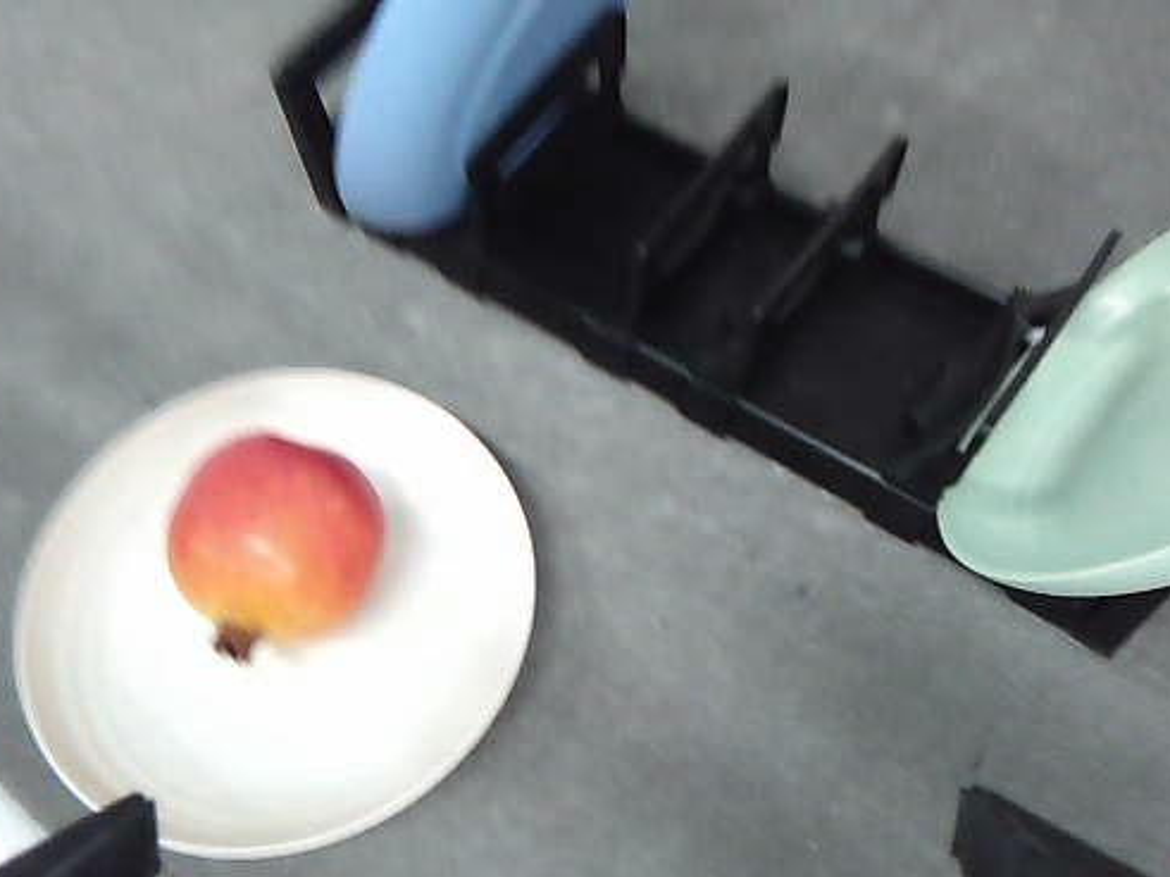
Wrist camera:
For the white plate at pixel <284, 751> to reach the location of the black rack at pixel <708, 263>, what distances along the camera's left/right, up/down and forward/back are needed? Answer in mm. Positive means right and down and forward. Answer in JSON.
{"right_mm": 173, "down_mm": -207, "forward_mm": 69}
Is the width of the white plate at pixel <284, 751> greater than 88 millimetres? Answer in JSON.
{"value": true}
